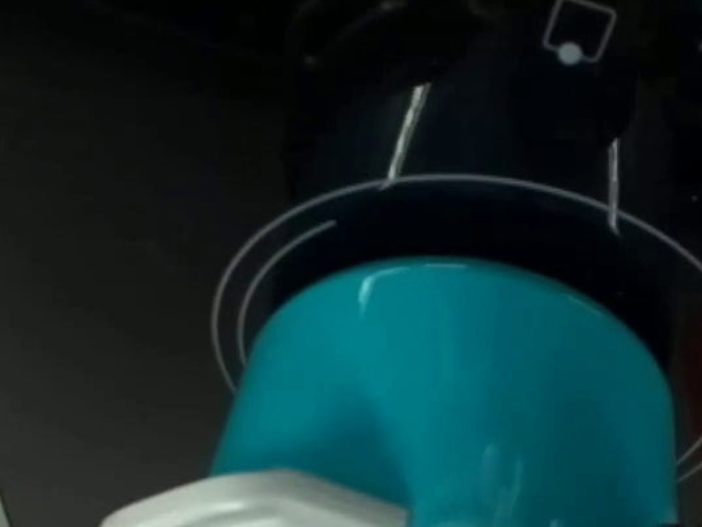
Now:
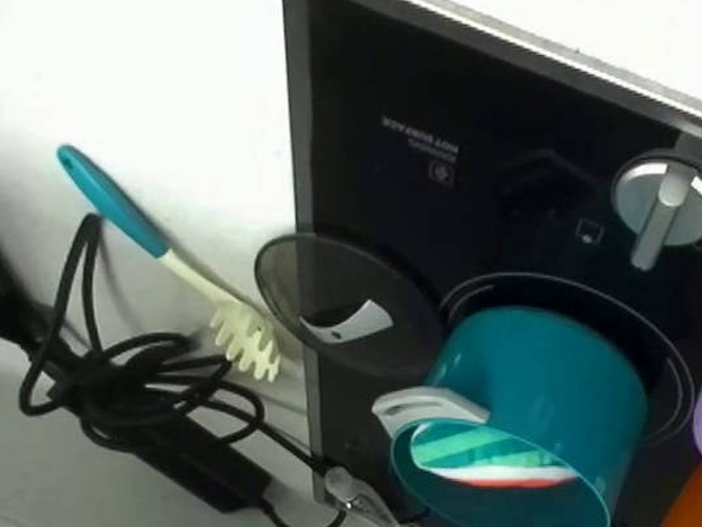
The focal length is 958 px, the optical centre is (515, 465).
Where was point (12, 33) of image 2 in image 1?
out of view
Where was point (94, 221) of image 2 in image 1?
out of view
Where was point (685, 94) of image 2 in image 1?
out of view
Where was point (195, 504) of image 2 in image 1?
out of view
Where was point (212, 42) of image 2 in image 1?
out of view
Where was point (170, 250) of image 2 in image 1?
out of view
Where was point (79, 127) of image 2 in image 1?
out of view
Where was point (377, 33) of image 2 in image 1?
out of view
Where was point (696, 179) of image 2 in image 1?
out of view
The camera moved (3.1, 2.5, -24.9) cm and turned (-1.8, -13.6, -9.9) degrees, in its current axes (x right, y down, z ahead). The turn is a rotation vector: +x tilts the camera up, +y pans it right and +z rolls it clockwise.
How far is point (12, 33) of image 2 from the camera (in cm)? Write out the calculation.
In image 1: out of view, so can't triangulate
Depth ≈ 43.9 cm
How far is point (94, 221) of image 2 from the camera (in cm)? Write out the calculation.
In image 1: out of view, so can't triangulate
Depth ≈ 54.4 cm
